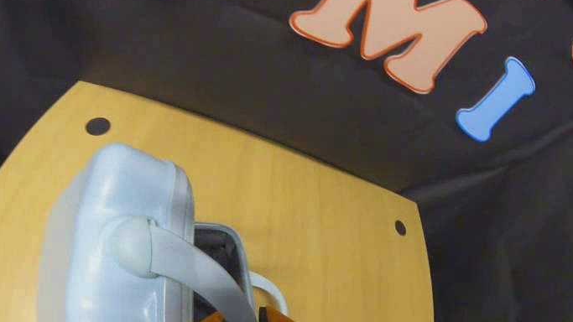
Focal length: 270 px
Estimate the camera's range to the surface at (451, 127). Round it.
23 in.
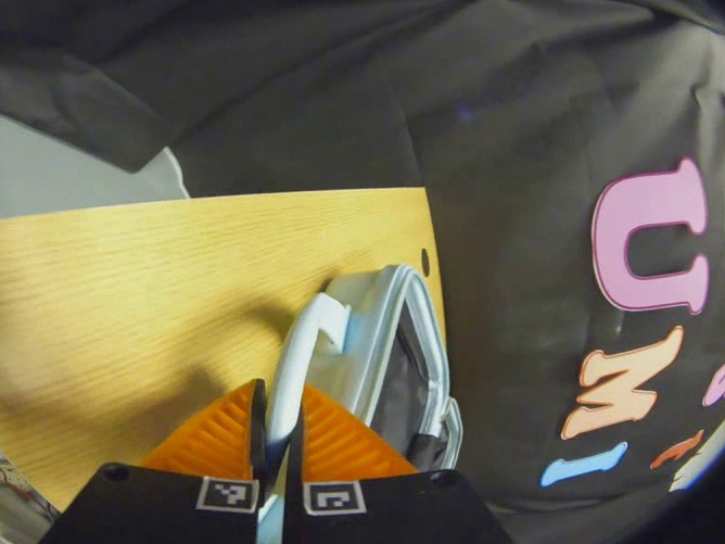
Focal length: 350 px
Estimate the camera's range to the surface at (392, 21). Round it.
20 in.
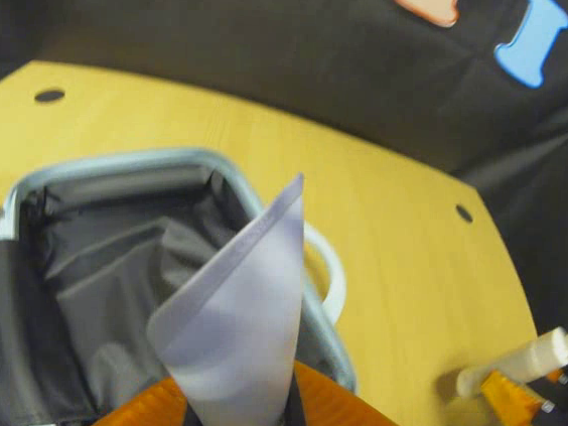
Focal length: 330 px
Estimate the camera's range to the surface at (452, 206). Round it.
25 in.
